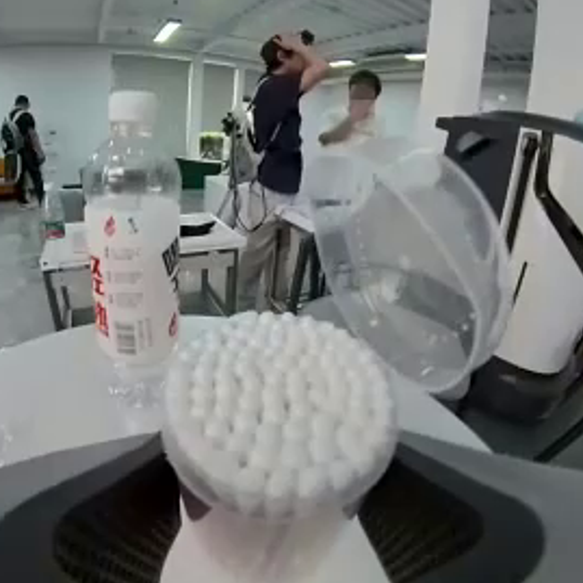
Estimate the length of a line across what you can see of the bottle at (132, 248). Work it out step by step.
Actual size ≈ 5.6 cm
Endpoints: (89, 248), (178, 248)
Size in pixels = 178 - 89 = 89 px
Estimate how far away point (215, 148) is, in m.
5.551
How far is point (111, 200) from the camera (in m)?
0.180
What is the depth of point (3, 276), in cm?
229.3
